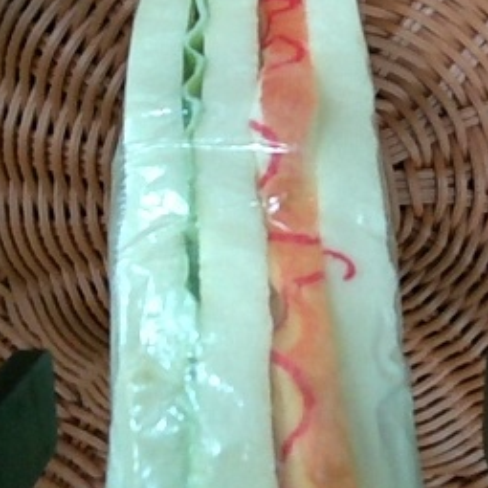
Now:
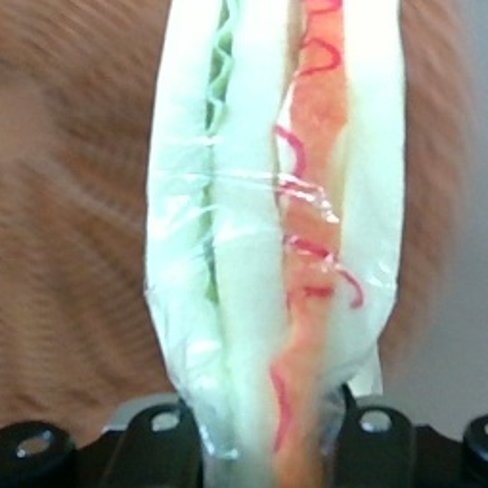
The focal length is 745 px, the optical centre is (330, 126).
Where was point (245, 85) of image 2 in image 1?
moved
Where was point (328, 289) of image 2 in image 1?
moved
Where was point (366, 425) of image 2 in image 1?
on the gripper
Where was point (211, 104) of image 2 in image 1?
moved
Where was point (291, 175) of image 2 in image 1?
moved
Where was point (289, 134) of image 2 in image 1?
moved
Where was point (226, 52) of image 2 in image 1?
moved
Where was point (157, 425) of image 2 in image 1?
on the gripper
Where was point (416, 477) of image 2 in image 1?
on the gripper
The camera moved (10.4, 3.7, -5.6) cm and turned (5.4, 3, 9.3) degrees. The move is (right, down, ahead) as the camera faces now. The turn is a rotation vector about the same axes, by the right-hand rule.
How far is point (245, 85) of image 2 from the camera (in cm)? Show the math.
Same point in image 1: it moved, so can't triangulate
Depth by eye ≈ 13.6 cm
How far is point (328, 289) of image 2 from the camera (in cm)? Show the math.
Same point in image 1: it moved, so can't triangulate
Depth by eye ≈ 12.4 cm
